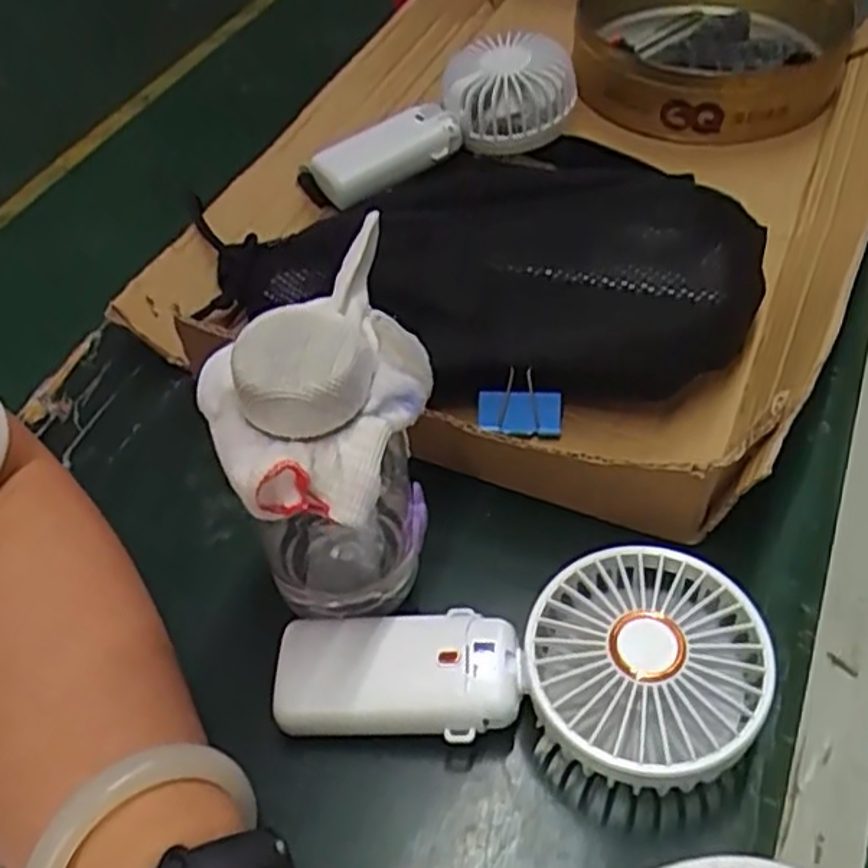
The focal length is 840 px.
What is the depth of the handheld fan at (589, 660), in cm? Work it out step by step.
Edge pixels: (286, 625), (773, 701)
True span ≈ 19.1 cm
Span in pixels = √((773 − 286)² + (701 − 625)²) = 493 px
Depth = focal length × true span ÷ span in pixels = 840 × 19.1 ÷ 493 = 32.5 cm
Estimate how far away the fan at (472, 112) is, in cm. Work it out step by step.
Edge pixels: (298, 177), (577, 89)
True span ≈ 18.9 cm
Span in pixels = √((577 − 298)² + (177 − 89)²) = 293 px
Depth = focal length × true span ÷ span in pixels = 840 × 18.9 ÷ 293 = 54.2 cm
